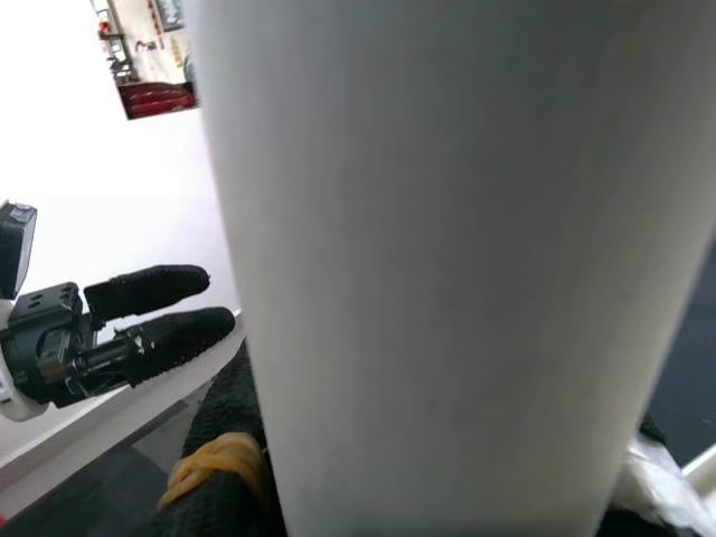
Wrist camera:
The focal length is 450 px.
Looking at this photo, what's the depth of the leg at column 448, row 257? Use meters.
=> 0.044
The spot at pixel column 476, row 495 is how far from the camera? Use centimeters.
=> 5.6
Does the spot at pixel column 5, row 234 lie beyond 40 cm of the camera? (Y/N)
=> N
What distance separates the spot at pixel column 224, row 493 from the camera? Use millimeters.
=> 61
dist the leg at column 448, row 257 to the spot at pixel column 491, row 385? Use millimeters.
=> 16
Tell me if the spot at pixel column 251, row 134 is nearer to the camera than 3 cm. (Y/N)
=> N
